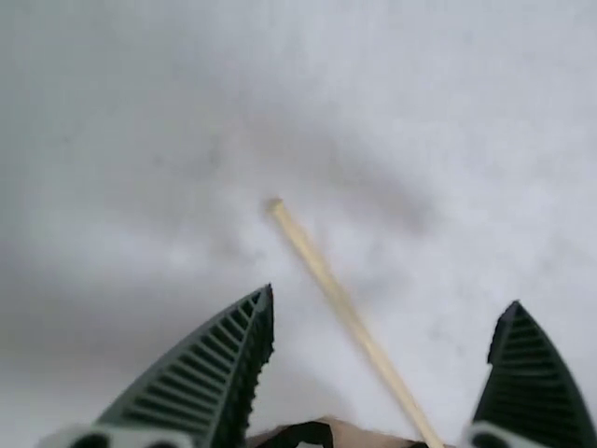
From where this photo was taken, how far away is the spot at [108, 272]? Measure in centimetres. Digits only.
14.8
Check which of the spot at [441, 383] and the spot at [61, 251] is farther from the camera.
spot at [441, 383]
From the spot at [61, 251], how far is the spot at [108, 272]? Measure in centimetres. Digits only.
1.7
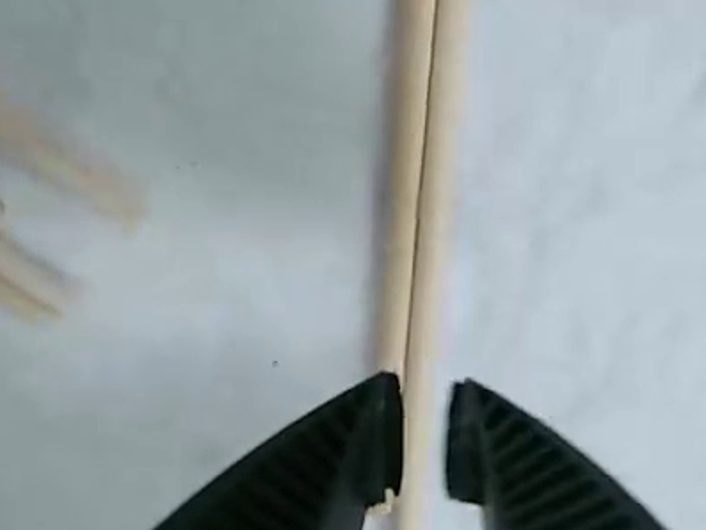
From where this photo was taken, how far away is the spot at [353, 104]? Measure in centimetres. Digits only.
14.6
Check which of the spot at [564, 111] and the spot at [38, 481] is farther from the camera.
spot at [38, 481]
From the spot at [353, 104], how far is the spot at [38, 481]? Measure in centimetres. Digits only.
10.5
